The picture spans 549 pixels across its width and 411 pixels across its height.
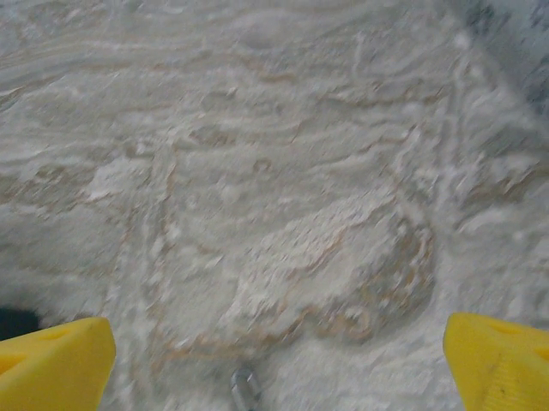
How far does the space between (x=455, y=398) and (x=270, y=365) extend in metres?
0.120

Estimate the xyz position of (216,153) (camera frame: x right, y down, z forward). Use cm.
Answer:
(-4.9, -4.4, 28.0)

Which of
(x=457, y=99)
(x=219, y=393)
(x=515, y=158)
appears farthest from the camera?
(x=457, y=99)

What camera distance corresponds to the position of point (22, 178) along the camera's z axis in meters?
0.275

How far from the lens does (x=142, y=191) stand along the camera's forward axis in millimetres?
269

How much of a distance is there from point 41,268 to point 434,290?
0.288m

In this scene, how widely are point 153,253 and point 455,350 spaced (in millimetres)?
213

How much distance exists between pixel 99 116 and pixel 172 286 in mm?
171

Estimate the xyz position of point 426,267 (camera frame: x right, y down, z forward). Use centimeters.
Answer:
(11.0, 4.5, 24.3)

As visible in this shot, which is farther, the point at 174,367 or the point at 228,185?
the point at 228,185

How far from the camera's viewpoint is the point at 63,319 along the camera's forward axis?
234 millimetres

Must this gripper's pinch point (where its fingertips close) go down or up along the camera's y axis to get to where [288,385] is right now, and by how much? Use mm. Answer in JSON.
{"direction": "down", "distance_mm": 82}

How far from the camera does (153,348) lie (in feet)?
0.741

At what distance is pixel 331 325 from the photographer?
229 mm

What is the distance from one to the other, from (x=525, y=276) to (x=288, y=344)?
177mm

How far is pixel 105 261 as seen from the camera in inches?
9.78

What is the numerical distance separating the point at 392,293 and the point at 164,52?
0.297m

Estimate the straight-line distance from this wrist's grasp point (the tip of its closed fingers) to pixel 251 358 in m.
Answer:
0.147

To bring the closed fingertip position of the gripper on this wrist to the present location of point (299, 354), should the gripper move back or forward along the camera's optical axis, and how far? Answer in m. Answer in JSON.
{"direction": "forward", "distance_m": 0.130}

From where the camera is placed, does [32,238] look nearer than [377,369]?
No

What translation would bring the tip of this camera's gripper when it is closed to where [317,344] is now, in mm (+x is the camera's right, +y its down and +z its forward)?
(27, 58, 132)

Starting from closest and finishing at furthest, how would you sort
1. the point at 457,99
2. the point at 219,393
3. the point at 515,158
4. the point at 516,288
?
the point at 219,393, the point at 516,288, the point at 515,158, the point at 457,99

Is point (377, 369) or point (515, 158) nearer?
point (377, 369)

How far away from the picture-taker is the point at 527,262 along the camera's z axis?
0.243 meters

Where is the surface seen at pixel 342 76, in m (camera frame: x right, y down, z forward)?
(0.062, -0.119, 0.308)

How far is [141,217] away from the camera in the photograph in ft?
0.855

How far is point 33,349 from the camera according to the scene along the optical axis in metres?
0.073
